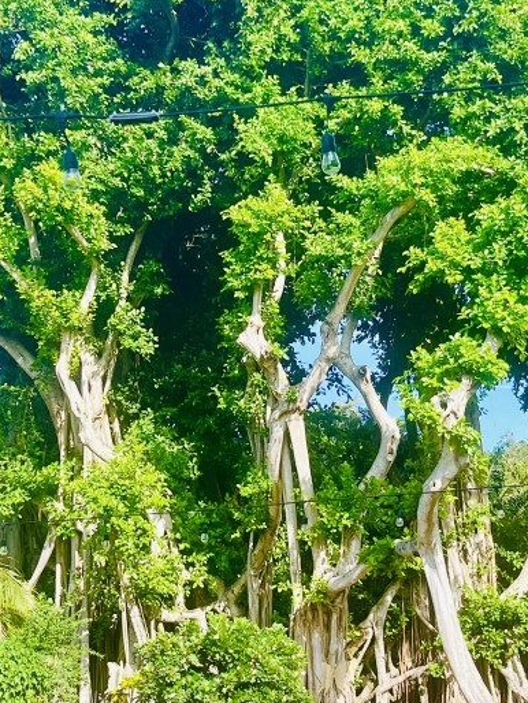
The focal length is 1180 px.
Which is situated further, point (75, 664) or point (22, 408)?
point (22, 408)

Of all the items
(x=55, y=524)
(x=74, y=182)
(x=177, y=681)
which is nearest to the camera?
(x=74, y=182)

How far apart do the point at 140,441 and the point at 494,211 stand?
5841mm

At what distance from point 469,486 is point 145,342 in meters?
5.13

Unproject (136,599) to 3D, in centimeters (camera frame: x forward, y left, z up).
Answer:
(1554, 168, -325)

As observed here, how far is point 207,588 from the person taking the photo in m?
16.6

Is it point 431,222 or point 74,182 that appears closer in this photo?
point 74,182

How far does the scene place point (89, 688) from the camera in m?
16.1

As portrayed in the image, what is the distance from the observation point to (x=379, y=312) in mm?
18756

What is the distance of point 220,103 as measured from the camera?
53.1ft

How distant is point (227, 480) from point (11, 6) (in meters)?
7.71

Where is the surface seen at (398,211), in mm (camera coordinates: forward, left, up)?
(15334, -1759, 1830)

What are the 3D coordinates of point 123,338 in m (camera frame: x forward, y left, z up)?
(16.78, 1.99, 0.19)

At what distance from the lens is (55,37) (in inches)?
650

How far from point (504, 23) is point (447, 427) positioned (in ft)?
18.0

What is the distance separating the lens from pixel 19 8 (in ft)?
55.5

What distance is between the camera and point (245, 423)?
17.3 meters

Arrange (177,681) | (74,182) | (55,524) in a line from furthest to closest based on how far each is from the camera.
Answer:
(55,524)
(177,681)
(74,182)

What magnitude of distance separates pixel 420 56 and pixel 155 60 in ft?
15.4

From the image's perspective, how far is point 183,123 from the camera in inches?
643

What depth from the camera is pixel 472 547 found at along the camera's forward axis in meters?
17.2

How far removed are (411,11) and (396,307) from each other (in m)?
4.72

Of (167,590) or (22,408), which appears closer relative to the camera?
(167,590)
